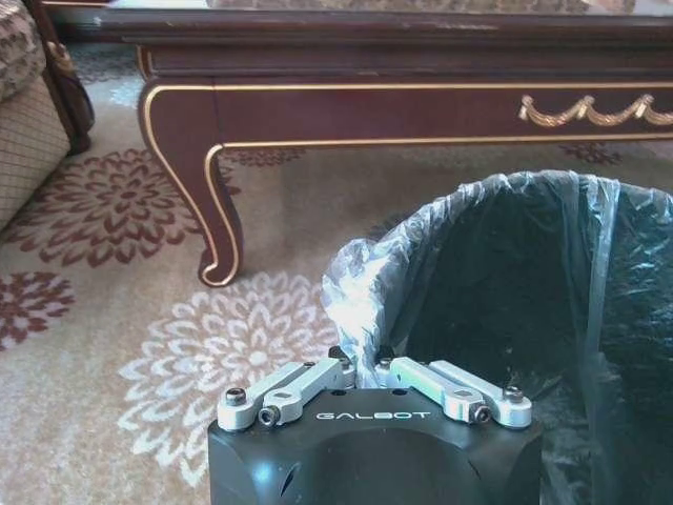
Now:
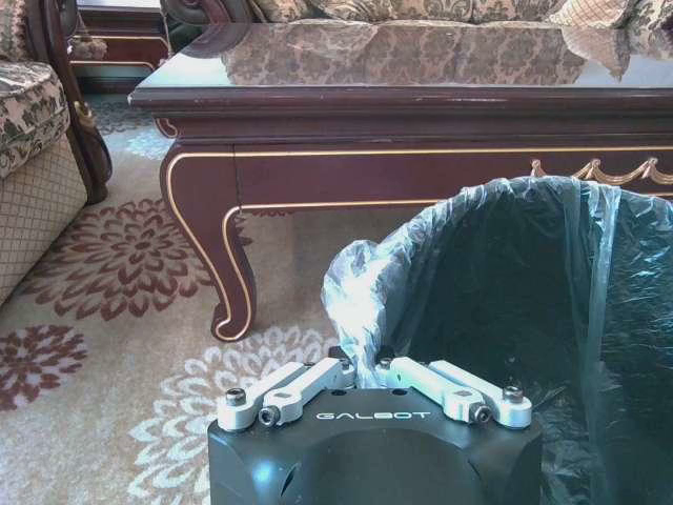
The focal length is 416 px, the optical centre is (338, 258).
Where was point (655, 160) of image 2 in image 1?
[650, 98]
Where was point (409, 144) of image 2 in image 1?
[396, 78]
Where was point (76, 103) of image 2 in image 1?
[51, 44]
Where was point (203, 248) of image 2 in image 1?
[185, 188]
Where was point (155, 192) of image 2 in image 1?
[140, 142]
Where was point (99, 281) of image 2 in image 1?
[84, 229]
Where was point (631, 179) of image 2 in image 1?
[625, 119]
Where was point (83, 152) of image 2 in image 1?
[62, 97]
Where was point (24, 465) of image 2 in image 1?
[15, 401]
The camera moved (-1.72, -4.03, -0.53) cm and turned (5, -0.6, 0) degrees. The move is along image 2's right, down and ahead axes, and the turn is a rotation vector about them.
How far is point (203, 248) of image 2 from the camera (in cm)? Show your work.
In image 1: (185, 188)
Lens distortion: small
Corrected for the turn = (185, 188) rotated by (-5, 0.6, 0) degrees = (192, 225)
Shift in y = 225 − 248 = -23 px
Pixels from centre = 225 − 258 = -33 px
Depth = (focal length × move down − pixels from centre × move ahead) / shift = (416 × (-4.03) − (-33) × (-0.53)) / (-23) = (-1676.48 − 17.49) / (-23) = -1693.97 / (-23) = 73.7 cm
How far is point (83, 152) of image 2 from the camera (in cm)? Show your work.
In image 1: (62, 97)
Lens distortion: small
Corrected for the turn = (62, 97) rotated by (-5, 0.6, 0) degrees = (76, 138)
Shift in y = 138 − 152 = -14 px
Pixels from centre = 138 − 258 = -120 px
Depth = (focal length × move down − pixels from centre × move ahead) / shift = (416 × (-4.03) − (-120) × (-0.53)) / (-14) = (-1676.48 − 63.6) / (-14) = -1740.08 / (-14) = 124.3 cm
